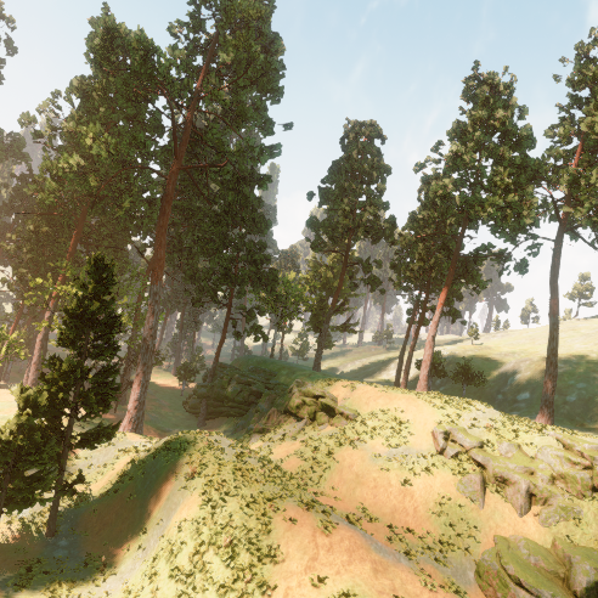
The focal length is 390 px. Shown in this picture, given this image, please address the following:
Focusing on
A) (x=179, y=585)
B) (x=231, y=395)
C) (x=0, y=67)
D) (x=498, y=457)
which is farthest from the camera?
(x=0, y=67)

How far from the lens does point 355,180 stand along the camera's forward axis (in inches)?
1901

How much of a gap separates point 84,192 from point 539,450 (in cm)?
4303

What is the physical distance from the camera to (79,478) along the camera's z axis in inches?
833

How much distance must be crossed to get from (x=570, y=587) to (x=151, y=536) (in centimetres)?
2053

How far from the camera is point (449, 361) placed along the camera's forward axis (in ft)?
174

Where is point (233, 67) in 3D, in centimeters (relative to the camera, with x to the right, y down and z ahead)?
(-611, -2162, 3598)

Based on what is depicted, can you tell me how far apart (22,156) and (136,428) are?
5921cm

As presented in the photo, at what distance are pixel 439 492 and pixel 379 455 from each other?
410 cm

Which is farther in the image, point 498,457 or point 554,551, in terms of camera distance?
point 498,457

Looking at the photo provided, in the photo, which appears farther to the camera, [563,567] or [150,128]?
[150,128]

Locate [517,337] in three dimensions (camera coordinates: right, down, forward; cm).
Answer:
(3602, 629, 6539)

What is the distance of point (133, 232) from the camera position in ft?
164

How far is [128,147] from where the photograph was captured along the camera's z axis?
35.0m

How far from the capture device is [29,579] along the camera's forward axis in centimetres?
1862

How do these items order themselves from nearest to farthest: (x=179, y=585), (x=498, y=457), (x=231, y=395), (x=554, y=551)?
(x=179, y=585), (x=554, y=551), (x=498, y=457), (x=231, y=395)

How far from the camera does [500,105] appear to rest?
3439 cm

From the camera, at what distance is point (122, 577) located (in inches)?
760

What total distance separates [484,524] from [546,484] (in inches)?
175

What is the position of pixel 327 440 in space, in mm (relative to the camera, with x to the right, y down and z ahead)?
(2062, 10384, 28715)

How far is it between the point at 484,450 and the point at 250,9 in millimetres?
41921

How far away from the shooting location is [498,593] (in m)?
18.6

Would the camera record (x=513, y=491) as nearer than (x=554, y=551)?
No
